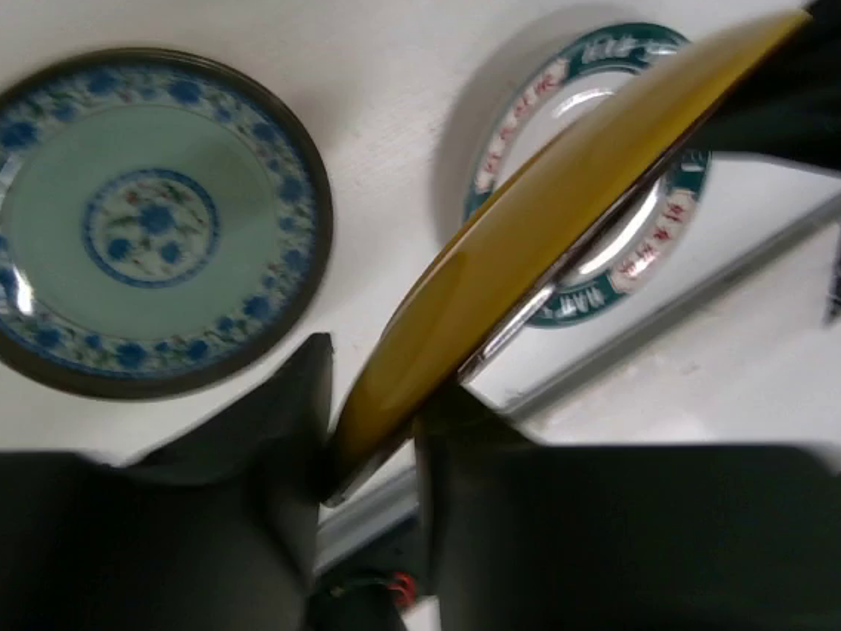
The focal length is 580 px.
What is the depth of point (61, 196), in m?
0.220
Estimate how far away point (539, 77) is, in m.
0.282
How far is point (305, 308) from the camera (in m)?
0.279
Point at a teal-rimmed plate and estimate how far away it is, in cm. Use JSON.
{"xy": [135, 219], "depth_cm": 23.7}
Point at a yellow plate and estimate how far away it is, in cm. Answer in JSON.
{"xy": [558, 194], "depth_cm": 9.8}
